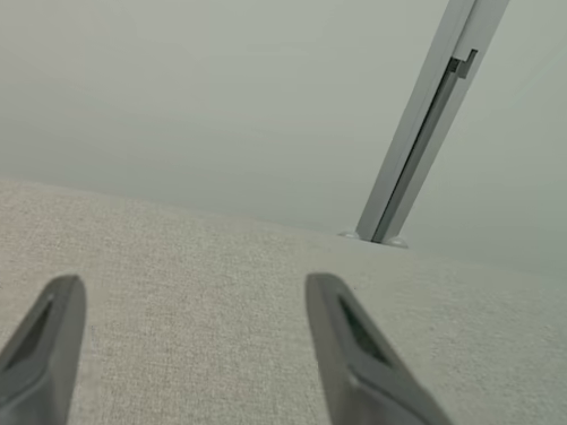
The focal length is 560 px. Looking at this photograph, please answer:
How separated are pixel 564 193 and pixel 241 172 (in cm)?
44.1

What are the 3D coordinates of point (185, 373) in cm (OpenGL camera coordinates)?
(-4.6, -7.6, -26.1)

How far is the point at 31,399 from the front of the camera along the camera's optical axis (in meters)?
0.07

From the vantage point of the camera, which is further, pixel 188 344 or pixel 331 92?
pixel 331 92

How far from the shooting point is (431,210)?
31.75 inches

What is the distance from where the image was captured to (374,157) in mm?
746

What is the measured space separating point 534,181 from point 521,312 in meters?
0.43

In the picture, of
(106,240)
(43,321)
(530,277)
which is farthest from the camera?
(530,277)

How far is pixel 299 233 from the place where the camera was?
0.45 metres

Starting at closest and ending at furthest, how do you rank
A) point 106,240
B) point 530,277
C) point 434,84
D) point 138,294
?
point 138,294 < point 106,240 < point 530,277 < point 434,84

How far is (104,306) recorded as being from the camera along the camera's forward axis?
0.947ft

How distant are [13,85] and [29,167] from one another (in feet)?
0.35

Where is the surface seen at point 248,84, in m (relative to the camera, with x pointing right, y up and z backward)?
(-0.042, 0.154, -0.677)

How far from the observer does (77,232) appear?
354 millimetres

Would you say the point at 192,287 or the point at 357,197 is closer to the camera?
the point at 192,287

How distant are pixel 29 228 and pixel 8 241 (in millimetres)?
22

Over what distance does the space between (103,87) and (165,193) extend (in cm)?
15.8

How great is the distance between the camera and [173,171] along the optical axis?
71.7 centimetres

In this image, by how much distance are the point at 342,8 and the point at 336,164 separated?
0.634 ft

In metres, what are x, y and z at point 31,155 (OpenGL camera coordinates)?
(-0.318, 0.072, -0.679)

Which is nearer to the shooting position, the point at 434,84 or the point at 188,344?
the point at 188,344

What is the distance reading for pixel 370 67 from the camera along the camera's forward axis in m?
0.69

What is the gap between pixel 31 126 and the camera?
26.08 inches
